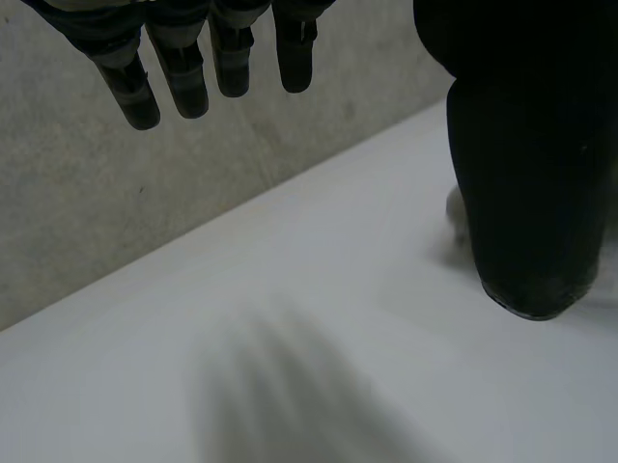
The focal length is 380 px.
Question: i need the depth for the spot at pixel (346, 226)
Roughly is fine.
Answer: Relative to the camera, the spot at pixel (346, 226) sits at a depth of 16 inches.

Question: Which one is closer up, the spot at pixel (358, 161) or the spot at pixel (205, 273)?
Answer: In this photo, of the spot at pixel (358, 161) and the spot at pixel (205, 273), the one closer to the camera is the spot at pixel (205, 273).

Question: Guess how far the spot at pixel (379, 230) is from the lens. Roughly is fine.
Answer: Looking through the camera, the spot at pixel (379, 230) is about 15 inches away.

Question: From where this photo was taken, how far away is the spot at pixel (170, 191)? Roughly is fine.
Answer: From the lens, the spot at pixel (170, 191) is about 25 inches away.

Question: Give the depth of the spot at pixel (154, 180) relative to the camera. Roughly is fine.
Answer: From the look of it, the spot at pixel (154, 180) is 25 inches from the camera.

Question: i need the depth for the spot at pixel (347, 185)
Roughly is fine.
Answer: The camera sees the spot at pixel (347, 185) at a depth of 21 inches.

